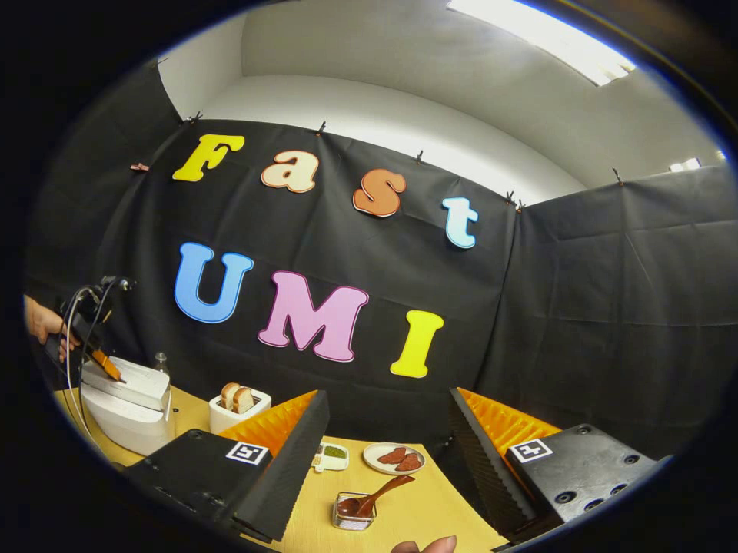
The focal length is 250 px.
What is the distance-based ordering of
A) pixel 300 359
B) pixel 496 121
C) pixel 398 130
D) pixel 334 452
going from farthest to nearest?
pixel 496 121 > pixel 398 130 > pixel 300 359 > pixel 334 452

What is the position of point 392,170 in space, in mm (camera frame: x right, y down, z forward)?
(99, -547, 1020)

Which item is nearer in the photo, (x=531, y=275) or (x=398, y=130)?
(x=531, y=275)

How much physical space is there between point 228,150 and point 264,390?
116.1 centimetres

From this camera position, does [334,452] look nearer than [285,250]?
Yes

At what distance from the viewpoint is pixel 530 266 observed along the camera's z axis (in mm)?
962

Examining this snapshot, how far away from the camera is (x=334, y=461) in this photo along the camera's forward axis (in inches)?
20.04

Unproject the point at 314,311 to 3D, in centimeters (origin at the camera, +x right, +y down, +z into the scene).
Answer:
(-19.6, 13.9, 85.3)

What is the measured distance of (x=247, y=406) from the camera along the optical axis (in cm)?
51.7

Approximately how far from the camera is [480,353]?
96.0 cm

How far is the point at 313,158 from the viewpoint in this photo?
3.081ft

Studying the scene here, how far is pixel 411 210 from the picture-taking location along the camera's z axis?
39.66 inches

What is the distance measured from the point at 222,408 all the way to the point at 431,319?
0.809 meters

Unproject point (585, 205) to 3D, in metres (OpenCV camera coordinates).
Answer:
(0.995, -0.391, 0.766)

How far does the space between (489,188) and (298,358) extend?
4.439 ft

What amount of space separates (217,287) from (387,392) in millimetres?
779

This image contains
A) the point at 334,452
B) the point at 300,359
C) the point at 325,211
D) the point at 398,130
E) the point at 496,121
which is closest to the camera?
the point at 334,452

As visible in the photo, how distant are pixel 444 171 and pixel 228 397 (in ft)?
4.408

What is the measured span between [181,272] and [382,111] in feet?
5.037

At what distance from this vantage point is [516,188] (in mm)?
1352

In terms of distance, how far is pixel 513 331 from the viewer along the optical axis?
908 mm

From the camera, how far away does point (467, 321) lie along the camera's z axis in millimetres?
968

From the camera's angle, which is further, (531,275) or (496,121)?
(496,121)
